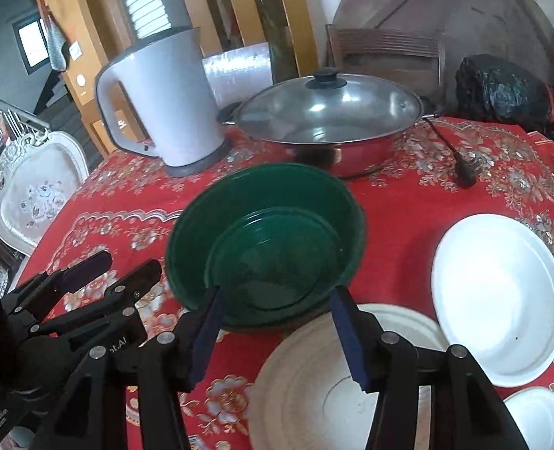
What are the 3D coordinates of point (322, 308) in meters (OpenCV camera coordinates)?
(0.029, 0.054, 0.152)

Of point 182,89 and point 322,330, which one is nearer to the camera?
point 322,330

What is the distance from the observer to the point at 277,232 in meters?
0.274

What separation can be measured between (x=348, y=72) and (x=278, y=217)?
0.662 meters

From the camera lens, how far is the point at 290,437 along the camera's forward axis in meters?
0.124

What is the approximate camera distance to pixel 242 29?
2.173ft

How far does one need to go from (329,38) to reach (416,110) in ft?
1.769

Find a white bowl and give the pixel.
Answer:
[497,300]

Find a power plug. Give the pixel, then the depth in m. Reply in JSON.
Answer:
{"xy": [465, 172], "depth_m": 0.247}

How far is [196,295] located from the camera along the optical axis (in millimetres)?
196

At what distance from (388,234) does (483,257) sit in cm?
10.8

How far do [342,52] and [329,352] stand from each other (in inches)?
31.26

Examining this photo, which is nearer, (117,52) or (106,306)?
(106,306)

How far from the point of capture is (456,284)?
16.8 centimetres

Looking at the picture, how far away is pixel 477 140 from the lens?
317mm

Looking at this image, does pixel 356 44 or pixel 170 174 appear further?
pixel 356 44

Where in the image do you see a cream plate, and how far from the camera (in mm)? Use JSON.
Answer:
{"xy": [321, 395], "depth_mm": 156}

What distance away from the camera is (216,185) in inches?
10.10

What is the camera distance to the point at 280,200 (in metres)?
0.279

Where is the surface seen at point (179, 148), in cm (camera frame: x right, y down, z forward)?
(-16.2, -12.8, 37.4)
